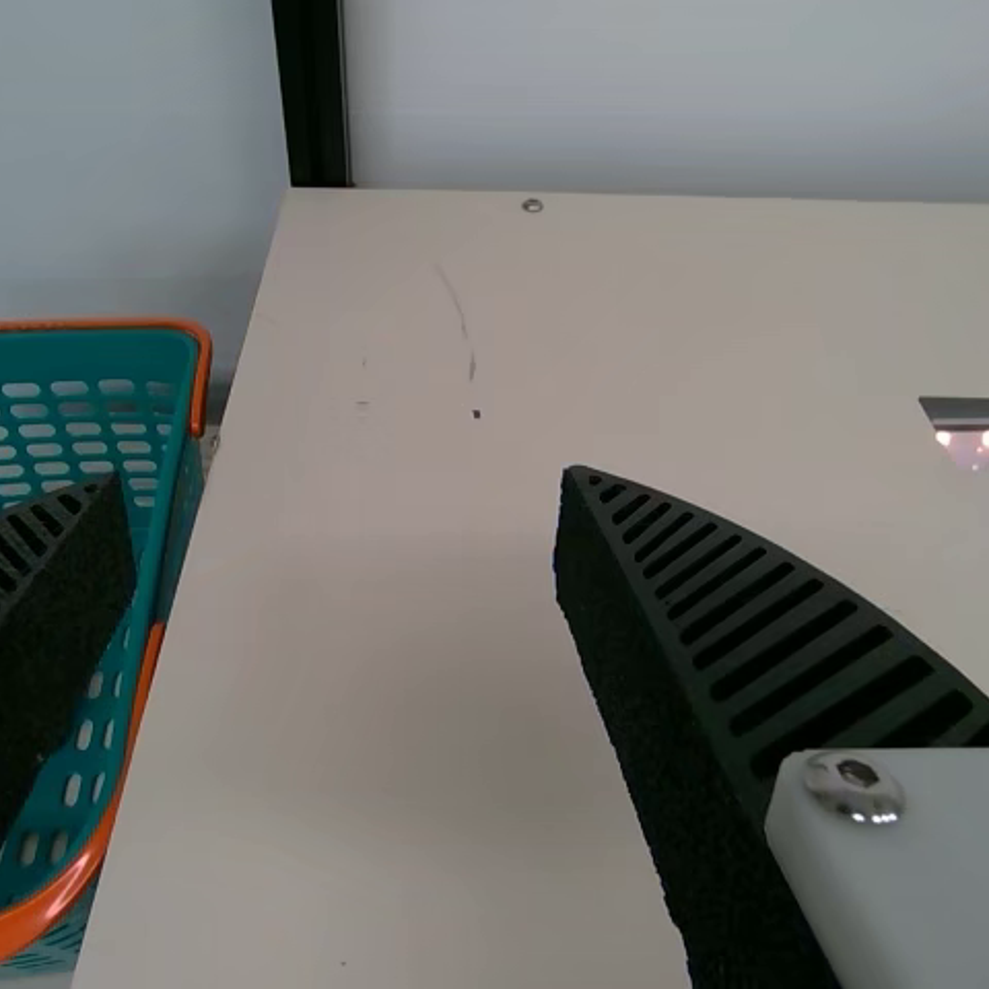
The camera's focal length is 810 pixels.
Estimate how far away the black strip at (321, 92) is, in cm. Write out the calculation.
Actual size ~ 4.0 cm
Endpoints: (283, 95), (345, 91)
Size in the image = sqrt((345 - 283)**2 + (95 - 91)**2) = 62 px
Distance = focal length * actual size / size in the image = 810 * 4.0 / 62 = 52.3 cm
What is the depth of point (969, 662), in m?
0.32
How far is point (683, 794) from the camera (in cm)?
8.6
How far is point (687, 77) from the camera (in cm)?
53.5
